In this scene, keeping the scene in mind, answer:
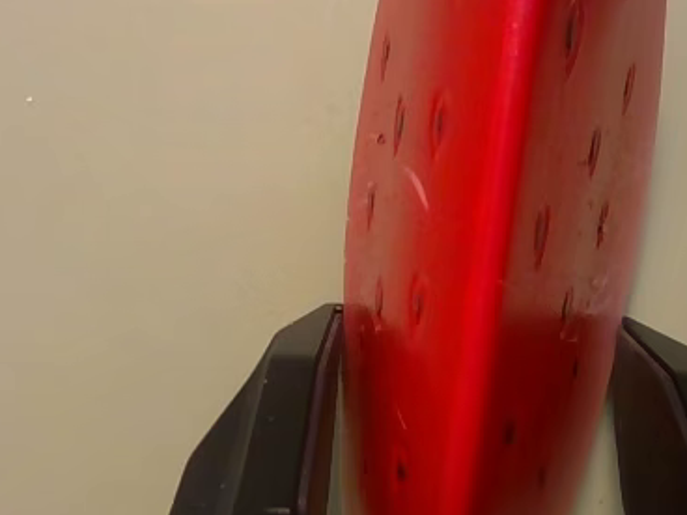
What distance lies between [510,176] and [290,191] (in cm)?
7.7

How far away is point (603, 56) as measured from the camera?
0.09 meters

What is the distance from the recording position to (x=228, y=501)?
3.35 inches

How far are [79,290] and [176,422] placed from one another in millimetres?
33

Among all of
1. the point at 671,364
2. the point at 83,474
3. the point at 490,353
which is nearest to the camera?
the point at 490,353

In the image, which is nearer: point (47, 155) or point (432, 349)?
point (432, 349)

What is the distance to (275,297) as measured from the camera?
0.14m

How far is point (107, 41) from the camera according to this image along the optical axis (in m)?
0.15

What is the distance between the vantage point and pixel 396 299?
0.10 m

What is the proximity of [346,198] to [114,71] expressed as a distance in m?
0.05

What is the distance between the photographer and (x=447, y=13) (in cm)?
8.4

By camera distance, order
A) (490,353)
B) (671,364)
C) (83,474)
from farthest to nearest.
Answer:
(83,474) → (671,364) → (490,353)

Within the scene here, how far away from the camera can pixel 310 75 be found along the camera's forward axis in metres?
0.15

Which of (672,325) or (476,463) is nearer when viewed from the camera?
(476,463)

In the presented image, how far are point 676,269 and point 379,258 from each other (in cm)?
6.9

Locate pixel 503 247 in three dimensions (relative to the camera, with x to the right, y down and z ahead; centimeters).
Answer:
(1.6, -0.1, 7.5)

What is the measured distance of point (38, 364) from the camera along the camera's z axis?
0.15 metres

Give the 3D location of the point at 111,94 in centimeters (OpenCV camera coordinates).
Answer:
(-4.6, -3.2, 15.4)

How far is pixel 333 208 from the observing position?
5.67 inches

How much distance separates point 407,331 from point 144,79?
3.47 inches

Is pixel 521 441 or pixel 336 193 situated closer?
pixel 521 441

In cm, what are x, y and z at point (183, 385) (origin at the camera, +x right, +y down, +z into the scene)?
(-3.1, 2.5, 14.8)
